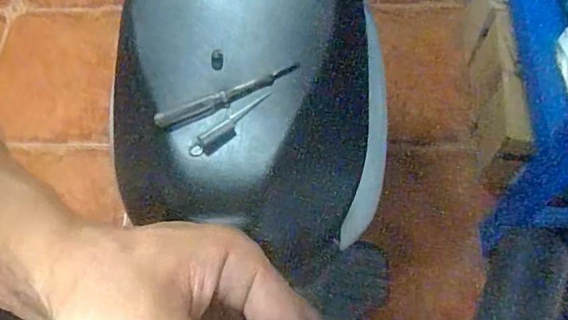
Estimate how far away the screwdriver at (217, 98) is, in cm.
57.0
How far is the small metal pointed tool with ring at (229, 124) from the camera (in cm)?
55.8
